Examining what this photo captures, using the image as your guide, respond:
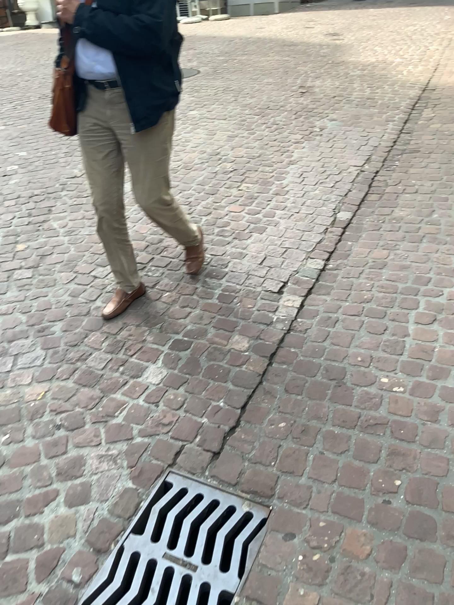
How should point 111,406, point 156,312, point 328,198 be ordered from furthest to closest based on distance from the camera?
point 328,198, point 156,312, point 111,406

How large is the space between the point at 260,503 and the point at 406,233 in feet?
5.96

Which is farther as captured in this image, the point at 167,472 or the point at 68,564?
the point at 167,472

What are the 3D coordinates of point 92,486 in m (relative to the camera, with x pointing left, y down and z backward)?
(0.43, 0.61, -1.62)

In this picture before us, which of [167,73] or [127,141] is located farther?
[127,141]

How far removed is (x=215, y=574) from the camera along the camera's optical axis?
1371 millimetres

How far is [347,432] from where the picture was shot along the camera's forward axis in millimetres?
1702

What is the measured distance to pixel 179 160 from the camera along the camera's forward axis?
3.96m

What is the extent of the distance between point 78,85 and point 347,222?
1.68 metres

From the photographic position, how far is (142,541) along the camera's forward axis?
4.87 feet

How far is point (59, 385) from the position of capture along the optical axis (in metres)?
2.00

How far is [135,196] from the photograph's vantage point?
7.25 ft

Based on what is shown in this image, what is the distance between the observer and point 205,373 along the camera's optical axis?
2021 mm

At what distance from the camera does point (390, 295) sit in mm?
2314

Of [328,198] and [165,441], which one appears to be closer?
[165,441]

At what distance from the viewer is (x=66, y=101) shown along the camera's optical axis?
2082 millimetres

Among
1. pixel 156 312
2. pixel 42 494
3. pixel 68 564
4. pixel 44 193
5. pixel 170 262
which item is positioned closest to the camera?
pixel 68 564

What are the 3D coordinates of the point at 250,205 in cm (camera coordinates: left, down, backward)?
(-16, -58, -324)

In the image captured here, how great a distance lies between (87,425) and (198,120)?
12.1 ft

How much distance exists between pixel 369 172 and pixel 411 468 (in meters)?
2.49

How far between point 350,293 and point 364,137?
227 centimetres

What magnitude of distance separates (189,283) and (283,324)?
56 centimetres

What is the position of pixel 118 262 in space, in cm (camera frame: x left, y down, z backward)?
(51, -16, -237)
